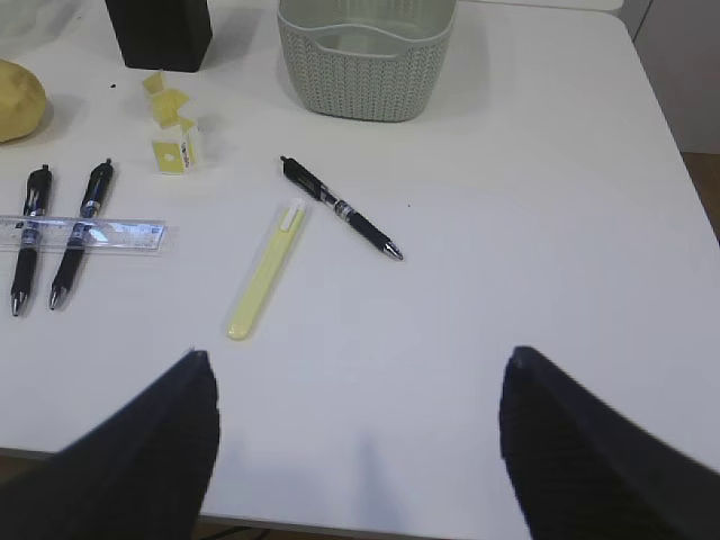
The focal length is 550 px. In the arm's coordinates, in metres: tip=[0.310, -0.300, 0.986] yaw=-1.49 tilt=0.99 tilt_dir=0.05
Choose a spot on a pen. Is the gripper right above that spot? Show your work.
Pen: at (296, 173)
Spot straight below the gripper: (334, 511)
Gap right in the image ≈ -0.033 m
Gap up in the image ≈ 0.262 m
Image right, in the arm's axes = (cos(yaw), sin(yaw)) = (cos(-1.49), sin(-1.49)) = (0.081, -0.997)
Image up, in the arm's axes = (-sin(yaw), cos(yaw)) = (0.997, 0.081)
Move = gap right * image right + gap up * image up = -0.033 * (0.081, -0.997) + 0.262 * (0.997, 0.081) = (0.259, 0.054) m
Goal = tip + move = (0.310, -0.300) + (0.259, 0.054) = (0.569, -0.246) m
Distance to move = sqrt(0.259^2 + 0.054^2) = 0.265 m
Lined up (within 0.02 m)? 0.265 >= 0.02, so no
